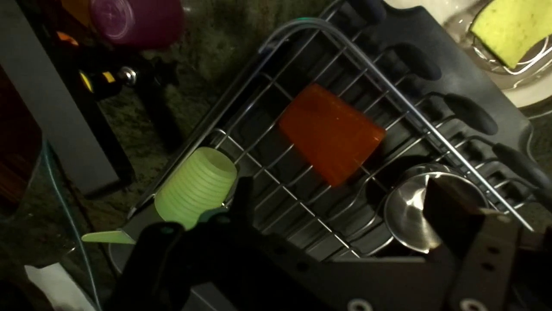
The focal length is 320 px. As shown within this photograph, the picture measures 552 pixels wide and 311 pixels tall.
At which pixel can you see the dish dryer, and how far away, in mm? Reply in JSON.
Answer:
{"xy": [264, 151], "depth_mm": 399}

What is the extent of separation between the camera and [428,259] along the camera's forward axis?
12.54 inches

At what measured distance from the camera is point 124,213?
1.854 ft

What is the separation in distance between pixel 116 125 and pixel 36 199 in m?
0.275

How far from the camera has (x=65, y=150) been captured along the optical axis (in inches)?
9.32

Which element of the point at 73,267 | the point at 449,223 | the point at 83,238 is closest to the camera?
the point at 449,223

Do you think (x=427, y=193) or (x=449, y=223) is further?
(x=427, y=193)

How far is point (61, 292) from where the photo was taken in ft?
2.254

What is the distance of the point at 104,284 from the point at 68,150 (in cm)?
54.1

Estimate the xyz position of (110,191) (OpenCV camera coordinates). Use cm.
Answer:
(-13.4, 2.8, 25.4)

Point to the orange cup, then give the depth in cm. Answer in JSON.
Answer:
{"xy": [332, 134], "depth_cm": 29.3}

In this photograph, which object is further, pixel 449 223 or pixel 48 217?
pixel 48 217

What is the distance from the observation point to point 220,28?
0.389 m

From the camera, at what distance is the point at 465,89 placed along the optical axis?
1.074 feet

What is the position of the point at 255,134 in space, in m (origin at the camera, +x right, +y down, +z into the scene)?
(-0.028, -0.027, 0.393)

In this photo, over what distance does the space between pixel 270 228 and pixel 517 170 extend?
293mm

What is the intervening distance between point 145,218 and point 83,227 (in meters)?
0.327

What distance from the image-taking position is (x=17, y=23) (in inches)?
8.35

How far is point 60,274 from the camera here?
66.7 centimetres
